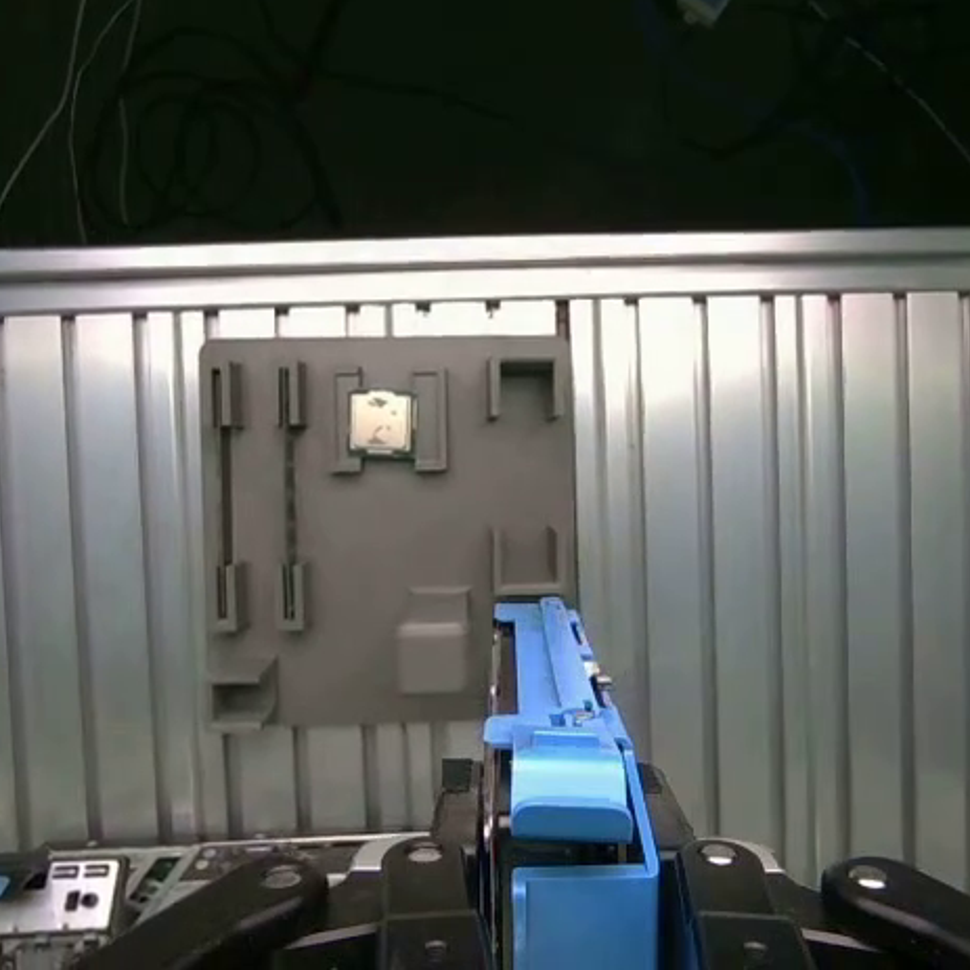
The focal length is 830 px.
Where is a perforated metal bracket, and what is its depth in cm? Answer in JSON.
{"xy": [30, 895], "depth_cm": 34.2}
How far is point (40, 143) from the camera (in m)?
1.284
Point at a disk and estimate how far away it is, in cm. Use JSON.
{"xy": [549, 667], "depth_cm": 18.9}
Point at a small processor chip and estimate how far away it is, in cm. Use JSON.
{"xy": [380, 424], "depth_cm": 45.3}
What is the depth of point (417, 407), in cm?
45.7
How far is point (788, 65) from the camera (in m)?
1.321
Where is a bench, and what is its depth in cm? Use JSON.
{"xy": [887, 596], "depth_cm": 49.2}
